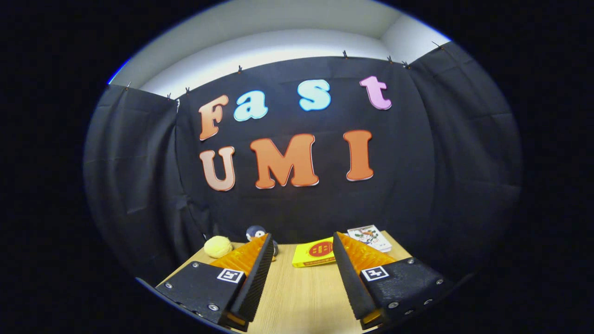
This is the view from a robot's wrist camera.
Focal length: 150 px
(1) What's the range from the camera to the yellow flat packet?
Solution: 583 mm
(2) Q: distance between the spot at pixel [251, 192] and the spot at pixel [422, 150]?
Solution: 1102 mm
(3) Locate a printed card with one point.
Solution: [370, 237]
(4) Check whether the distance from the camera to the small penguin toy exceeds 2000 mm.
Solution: no
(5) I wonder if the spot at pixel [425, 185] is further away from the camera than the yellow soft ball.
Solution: yes
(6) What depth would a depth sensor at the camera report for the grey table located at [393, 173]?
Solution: can't see any grey table
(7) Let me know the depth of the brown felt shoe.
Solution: no brown felt shoe visible
